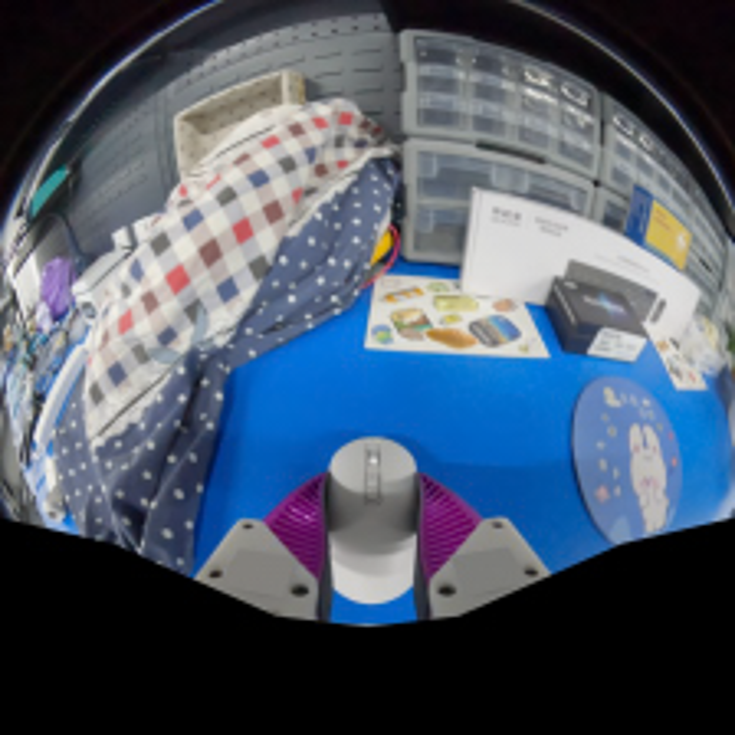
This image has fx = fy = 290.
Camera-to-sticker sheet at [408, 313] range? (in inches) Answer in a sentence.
Relative to the camera, the sticker sheet at [408, 313] sits at a depth of 13.1 inches.
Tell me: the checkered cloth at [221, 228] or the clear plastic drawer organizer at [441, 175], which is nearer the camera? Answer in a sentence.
Of the checkered cloth at [221, 228] and the clear plastic drawer organizer at [441, 175], the camera is closer to the checkered cloth.
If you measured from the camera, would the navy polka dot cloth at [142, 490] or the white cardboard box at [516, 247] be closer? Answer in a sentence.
From the camera's viewpoint, the closer of the navy polka dot cloth at [142, 490] and the white cardboard box at [516, 247] is the navy polka dot cloth.
